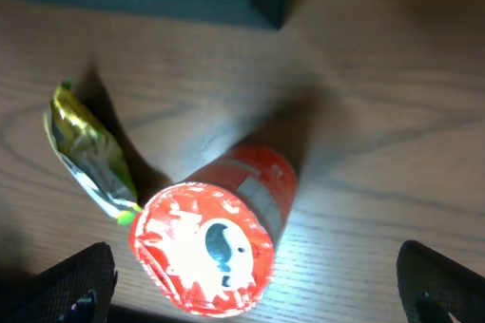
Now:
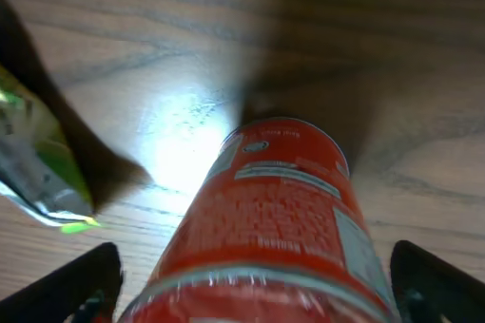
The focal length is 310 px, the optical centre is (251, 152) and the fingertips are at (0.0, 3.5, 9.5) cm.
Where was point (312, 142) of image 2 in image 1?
[261, 153]
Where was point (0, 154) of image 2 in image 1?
[91, 165]
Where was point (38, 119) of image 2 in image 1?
[111, 147]
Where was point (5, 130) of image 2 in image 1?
[94, 152]
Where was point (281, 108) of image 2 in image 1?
[253, 138]
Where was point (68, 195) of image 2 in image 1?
[124, 190]
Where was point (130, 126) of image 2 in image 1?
[163, 152]
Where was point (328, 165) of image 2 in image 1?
[265, 164]
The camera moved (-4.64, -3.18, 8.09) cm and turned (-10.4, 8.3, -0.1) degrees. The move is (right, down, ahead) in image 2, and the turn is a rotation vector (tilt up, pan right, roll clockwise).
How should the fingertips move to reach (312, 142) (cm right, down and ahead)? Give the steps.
Match in image 1: (261, 153)
Lens distortion: small
Corrected for the turn = (261, 153) rotated by (10.4, -8.3, 0.1) degrees = (216, 96)
Parallax in x = 216 - 312 = -96 px
Pixels from centre = 216 - 251 = -35 px
Depth = (focal length · move right - pixels from centre · move ahead) / parallax = (310 · (-4.64) - (-35) · 8.09) / (-96) = (-1438.4 - (-283.15)) / (-96) = -1155.25 / (-96) = 12.0 cm
Right of the camera = (x - centre x) · depth / focal length = (312 - 251) · 12.0 / 310 = 2.4 cm
Down from the camera = (y - centre y) · depth / focal length = (142 - 152) · 12.0 / 310 = -0.4 cm
From the fingertips = (right, down, depth) - fingertips = (2.4, -0.4, 12.0) - (0.0, 3.5, 9.5) = (2.4, -3.9, 2.5) cm
Between the fingers? no
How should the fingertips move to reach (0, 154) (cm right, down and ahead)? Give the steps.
Match in image 1: (91, 165)
Lens distortion: small
Corrected for the turn = (91, 165) rotated by (10.4, -8.3, 0.1) degrees = (27, 107)
Parallax in y = 107 - 154 = -47 px
Pixels from centre = 107 - 152 = -45 px
Depth = (focal length · move down - pixels from centre · move ahead) / parallax = (310 · (-3.18) - (-45) · 8.09) / (-47) = (-985.8 - (-364.05)) / (-47) = -621.75 / (-47) = 13.2 cm
Right of the camera = (x - centre x) · depth / focal length = (0 - 251) · 13.2 / 310 = -10.7 cm
Down from the camera = (y - centre y) · depth / focal length = (154 - 152) · 13.2 / 310 = 0.1 cm
From the fingertips = (right, down, depth) - fingertips = (-10.7, 0.1, 13.2) - (0.0, 3.5, 9.5) = (-10.7, -3.4, 3.7) cm
Between the fingers? no
